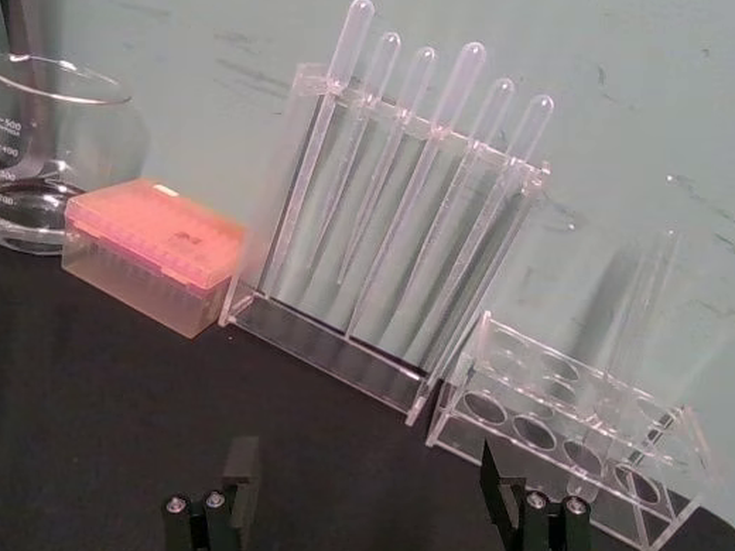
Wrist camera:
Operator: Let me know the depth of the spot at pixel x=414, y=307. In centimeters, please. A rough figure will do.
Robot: about 43 cm
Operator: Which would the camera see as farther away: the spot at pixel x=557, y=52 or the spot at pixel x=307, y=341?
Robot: the spot at pixel x=307, y=341
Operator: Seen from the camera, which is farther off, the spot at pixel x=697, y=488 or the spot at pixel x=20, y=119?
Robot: the spot at pixel x=697, y=488
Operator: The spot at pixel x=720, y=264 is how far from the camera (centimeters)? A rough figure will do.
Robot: about 36 cm
